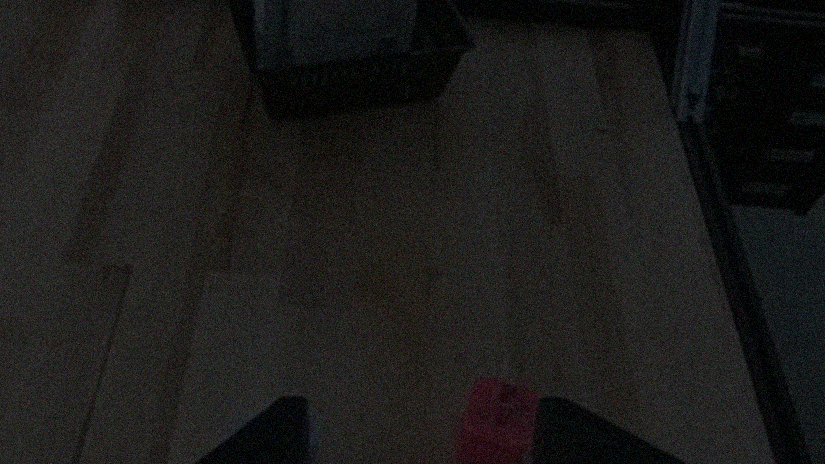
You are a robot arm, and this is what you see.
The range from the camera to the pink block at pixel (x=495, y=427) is 14.6 inches.
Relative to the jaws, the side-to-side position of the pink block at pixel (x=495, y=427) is 2.2 inches to the right.
